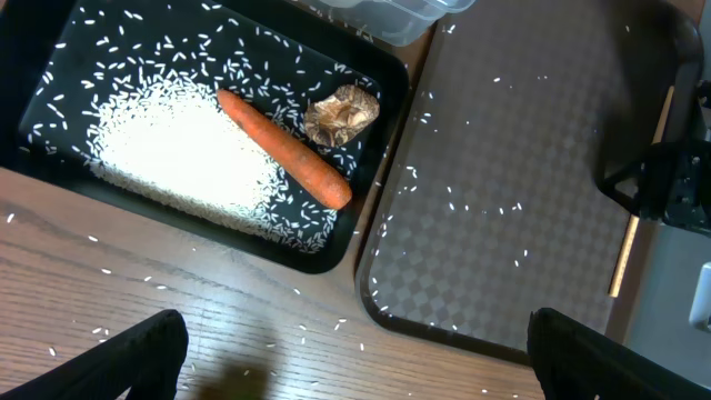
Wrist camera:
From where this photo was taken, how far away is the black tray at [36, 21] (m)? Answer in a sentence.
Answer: Its depth is about 0.254 metres.
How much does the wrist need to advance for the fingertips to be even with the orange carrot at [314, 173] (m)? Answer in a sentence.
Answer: That'd be 0.198 metres.
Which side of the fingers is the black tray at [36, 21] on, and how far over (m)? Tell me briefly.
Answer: 0.229 metres left, approximately.
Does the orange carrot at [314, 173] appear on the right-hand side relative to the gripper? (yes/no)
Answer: no
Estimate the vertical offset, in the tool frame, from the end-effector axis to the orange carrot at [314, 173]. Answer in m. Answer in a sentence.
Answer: Move 0.036 metres down.
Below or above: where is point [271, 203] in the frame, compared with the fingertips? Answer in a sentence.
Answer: In the frame, point [271, 203] is above the fingertips.
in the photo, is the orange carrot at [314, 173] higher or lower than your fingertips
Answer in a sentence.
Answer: The orange carrot at [314, 173] is higher in the photo.
